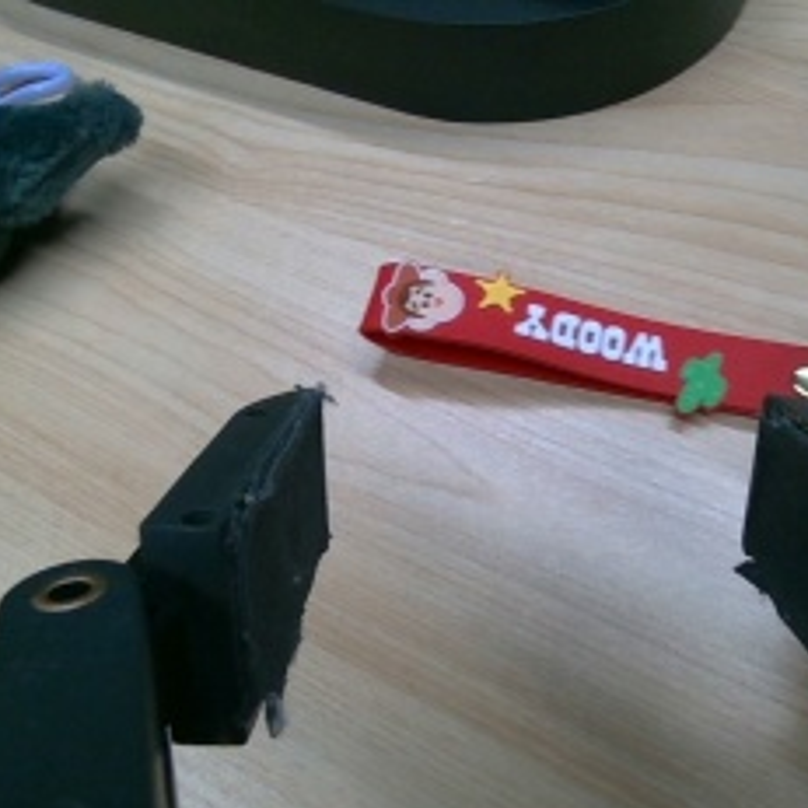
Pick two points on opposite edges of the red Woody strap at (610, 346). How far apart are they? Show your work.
Actual size ~ 1.7 cm
Edge pixels: (602, 388), (617, 312)
Size in pixels = sqrt((617 - 602)**2 + (388 - 312)**2) = 77 px
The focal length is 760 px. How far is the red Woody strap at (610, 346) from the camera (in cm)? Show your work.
Distance from the camera = focal length * actual size / size in pixels = 760 * 1.7 / 77 = 16.8 cm
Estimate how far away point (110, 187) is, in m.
0.212
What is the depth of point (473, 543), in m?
0.152
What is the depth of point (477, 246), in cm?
19.0
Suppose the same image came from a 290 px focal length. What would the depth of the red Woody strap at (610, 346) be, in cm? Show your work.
Distance from the camera = focal length * actual size / size in pixels = 290 * 1.7 / 77 = 6.4 cm
